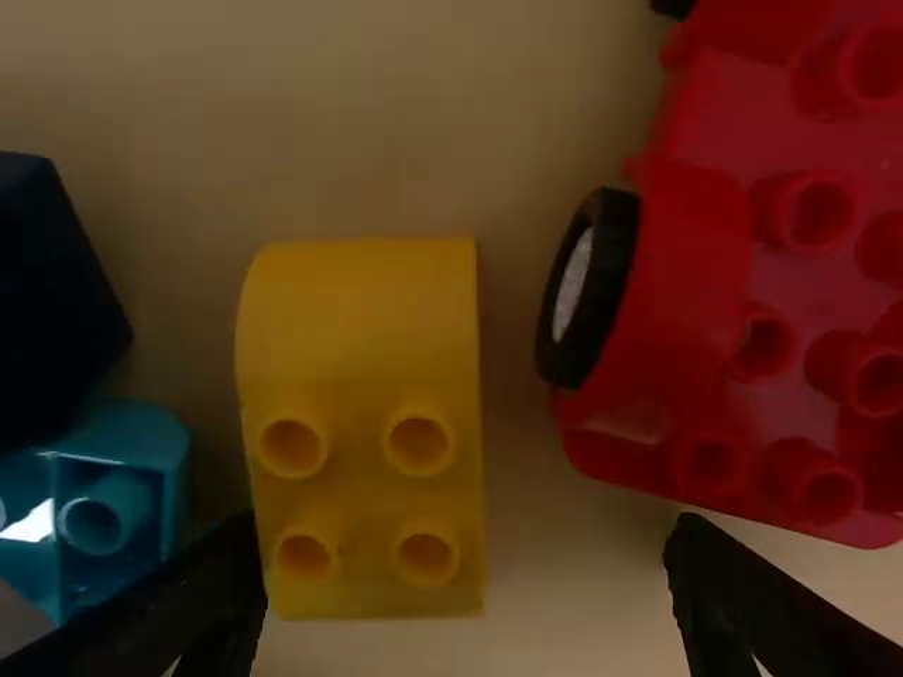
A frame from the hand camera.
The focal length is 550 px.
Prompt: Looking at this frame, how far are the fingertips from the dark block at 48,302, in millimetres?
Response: 72 millimetres

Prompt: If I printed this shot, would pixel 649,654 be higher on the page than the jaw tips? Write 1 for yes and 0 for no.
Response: 0

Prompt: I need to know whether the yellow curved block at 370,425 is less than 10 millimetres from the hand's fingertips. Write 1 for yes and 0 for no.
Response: 0

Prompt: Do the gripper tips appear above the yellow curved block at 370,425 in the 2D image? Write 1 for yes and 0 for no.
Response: 0

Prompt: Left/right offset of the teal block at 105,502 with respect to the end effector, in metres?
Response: 0.051 metres to the left

